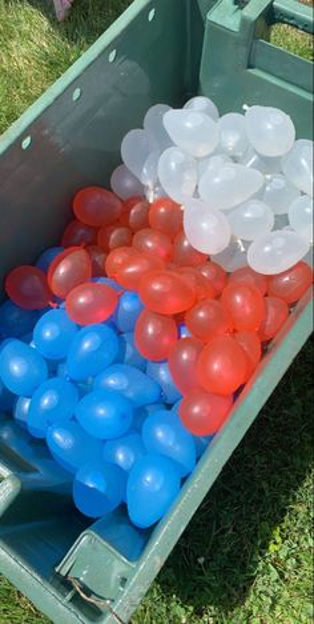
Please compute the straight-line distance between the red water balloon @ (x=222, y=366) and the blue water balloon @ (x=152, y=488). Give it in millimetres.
138

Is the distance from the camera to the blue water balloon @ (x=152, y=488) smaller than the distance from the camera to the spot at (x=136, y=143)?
yes

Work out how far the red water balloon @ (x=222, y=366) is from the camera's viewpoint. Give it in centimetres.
113

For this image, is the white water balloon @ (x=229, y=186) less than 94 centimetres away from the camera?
no

